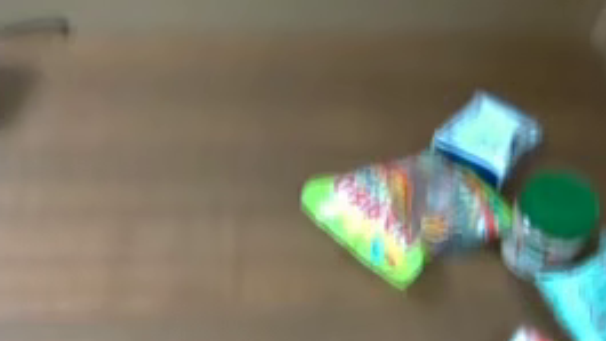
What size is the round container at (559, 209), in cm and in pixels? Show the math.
Physical span ≈ 10.0 cm
Opposite edges: (536, 276), (571, 172)
Span in pixels = √((571 - 536)² + (276 - 172)²) = 110 px
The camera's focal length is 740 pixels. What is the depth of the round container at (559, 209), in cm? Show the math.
Depth = focal length × physical span / span in pixels = 740 × 10.0 / 110 = 67.3 cm
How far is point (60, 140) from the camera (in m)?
0.769
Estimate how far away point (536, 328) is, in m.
0.654
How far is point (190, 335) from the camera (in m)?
0.621
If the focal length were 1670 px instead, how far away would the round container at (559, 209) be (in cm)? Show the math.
Depth = focal length × physical span / span in pixels = 1670 × 10.0 / 110 = 151.8 cm
